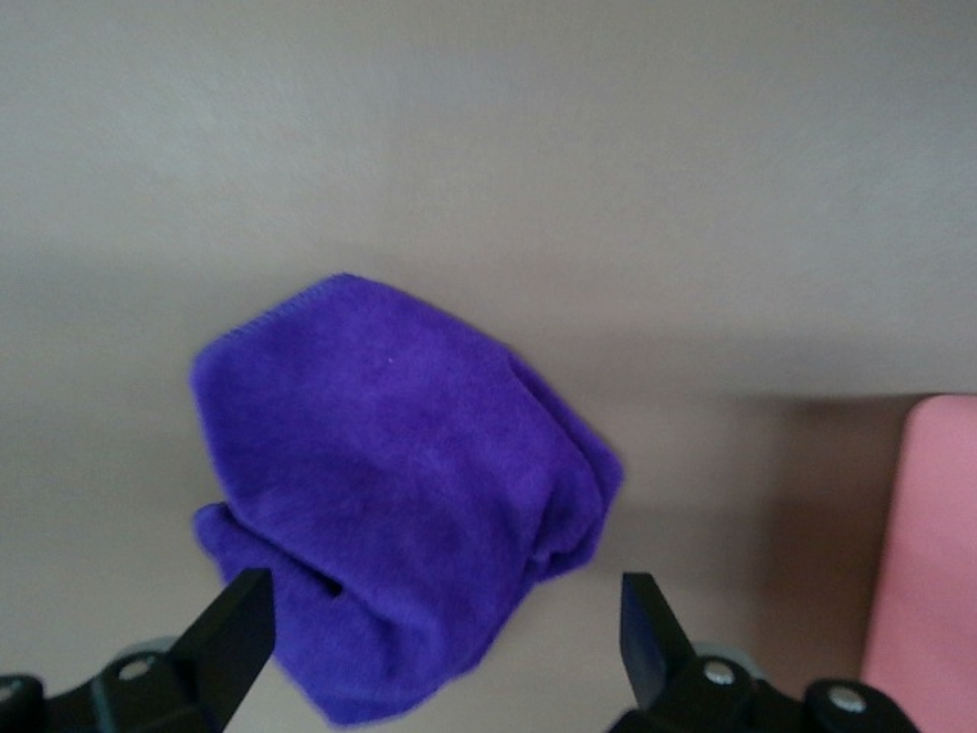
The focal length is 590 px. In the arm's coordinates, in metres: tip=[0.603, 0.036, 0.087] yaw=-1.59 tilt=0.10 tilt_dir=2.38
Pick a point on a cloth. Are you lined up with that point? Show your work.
Cloth: pixel (405, 472)
Spot straight below the gripper: (475, 486)
Error right in the picture ≈ -0.028 m
Error up in the picture ≈ 0.004 m
Picture right, in the arm's axes = (cos(yaw), sin(yaw)) = (cos(-1.59), sin(-1.59)) = (-0.019, -1.000)
Picture up, in the arm's axes = (-sin(yaw), cos(yaw)) = (1.000, -0.019)
Move = error right · picture right + error up · picture up = -0.028 · (-0.019, -1.000) + 0.004 · (1.000, -0.019) = (0.005, 0.028) m
New position = tip + move = (0.603, 0.036) + (0.005, 0.028) = (0.608, 0.064) m
Length of the move = √(0.005² + 0.028²) = 0.028 m
Lined up (within 0.02 m)? 0.028 ≥ 0.02, so no
